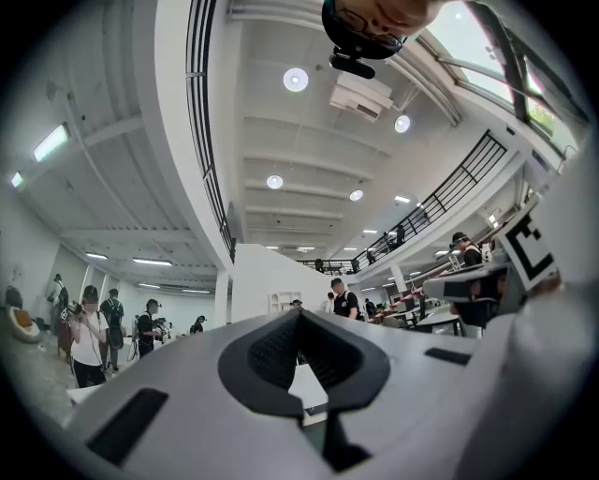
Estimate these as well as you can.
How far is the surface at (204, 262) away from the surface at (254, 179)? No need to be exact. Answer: about 4.2 metres
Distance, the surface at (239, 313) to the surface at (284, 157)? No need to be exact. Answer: about 5.8 metres
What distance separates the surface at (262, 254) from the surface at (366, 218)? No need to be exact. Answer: about 6.0 metres
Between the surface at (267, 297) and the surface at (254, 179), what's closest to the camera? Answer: the surface at (267, 297)
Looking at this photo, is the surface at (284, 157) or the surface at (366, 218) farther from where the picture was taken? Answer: the surface at (366, 218)
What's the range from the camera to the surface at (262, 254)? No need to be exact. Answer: about 5.1 metres
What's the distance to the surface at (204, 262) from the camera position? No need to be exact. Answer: about 3.6 metres
